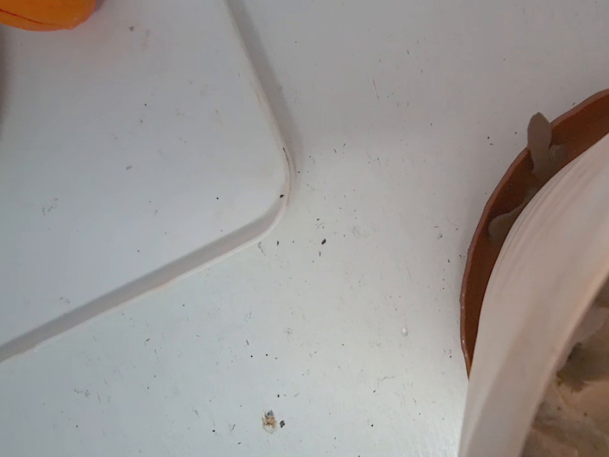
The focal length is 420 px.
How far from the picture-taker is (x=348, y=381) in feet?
0.734

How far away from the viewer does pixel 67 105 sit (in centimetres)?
28.0

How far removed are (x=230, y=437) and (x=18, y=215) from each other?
168mm

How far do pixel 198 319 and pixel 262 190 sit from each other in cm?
7.5

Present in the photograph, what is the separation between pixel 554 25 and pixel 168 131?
207mm

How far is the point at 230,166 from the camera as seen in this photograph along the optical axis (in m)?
0.243

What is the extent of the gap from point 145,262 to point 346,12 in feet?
0.546

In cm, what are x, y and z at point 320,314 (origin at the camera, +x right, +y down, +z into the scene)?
(1.0, 4.3, 22.7)

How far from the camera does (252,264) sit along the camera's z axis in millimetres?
240

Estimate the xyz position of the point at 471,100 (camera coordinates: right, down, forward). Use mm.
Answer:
(81, -59, 193)

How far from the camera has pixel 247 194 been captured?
0.238 meters

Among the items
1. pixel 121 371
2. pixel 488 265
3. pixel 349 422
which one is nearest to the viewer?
pixel 488 265

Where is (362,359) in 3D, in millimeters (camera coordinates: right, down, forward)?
(31, 64, 220)

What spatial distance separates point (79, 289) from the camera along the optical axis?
281 mm

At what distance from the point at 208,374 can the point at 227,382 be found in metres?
0.011

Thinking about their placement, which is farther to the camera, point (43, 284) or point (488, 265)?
point (43, 284)

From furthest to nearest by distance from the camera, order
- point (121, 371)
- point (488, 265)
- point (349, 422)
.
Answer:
point (121, 371) > point (349, 422) > point (488, 265)

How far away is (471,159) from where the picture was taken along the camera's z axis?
193 mm

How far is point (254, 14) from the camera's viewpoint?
0.236 metres

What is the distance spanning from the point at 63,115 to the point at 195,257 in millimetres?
105

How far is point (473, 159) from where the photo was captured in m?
0.192

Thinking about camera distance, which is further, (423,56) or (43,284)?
(43,284)

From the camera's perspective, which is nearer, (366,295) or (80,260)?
(366,295)
